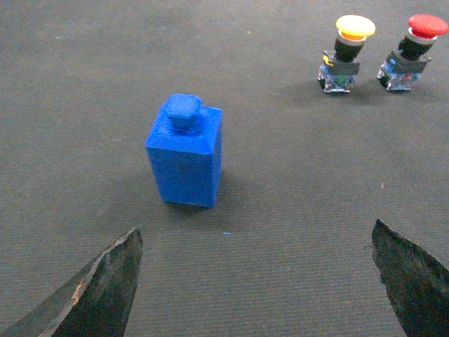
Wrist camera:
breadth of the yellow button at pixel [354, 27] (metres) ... 0.039
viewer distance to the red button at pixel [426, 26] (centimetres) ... 29.7
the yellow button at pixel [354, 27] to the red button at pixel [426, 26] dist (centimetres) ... 7.8
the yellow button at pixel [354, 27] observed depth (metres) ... 0.289
